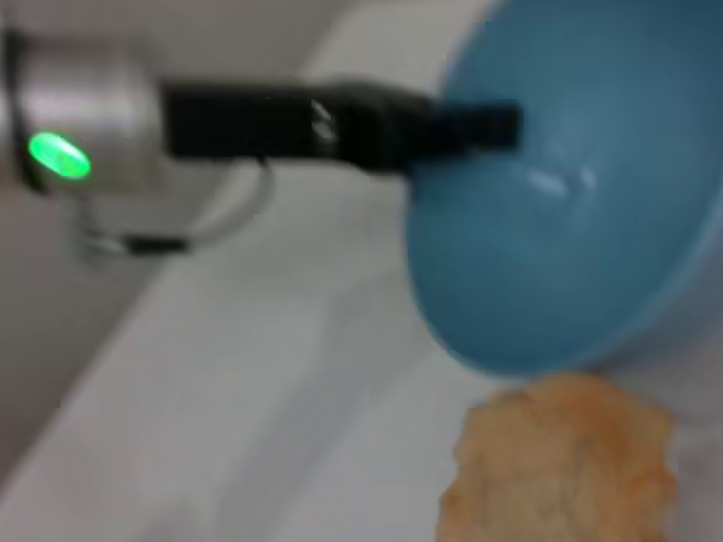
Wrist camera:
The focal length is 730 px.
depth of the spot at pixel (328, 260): 45.2 centimeters.
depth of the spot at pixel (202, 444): 43.5 centimeters.
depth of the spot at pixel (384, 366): 37.1 centimeters.
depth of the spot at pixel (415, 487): 31.9 centimeters.
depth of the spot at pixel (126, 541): 43.2 centimeters.
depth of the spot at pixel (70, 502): 49.4 centimeters.
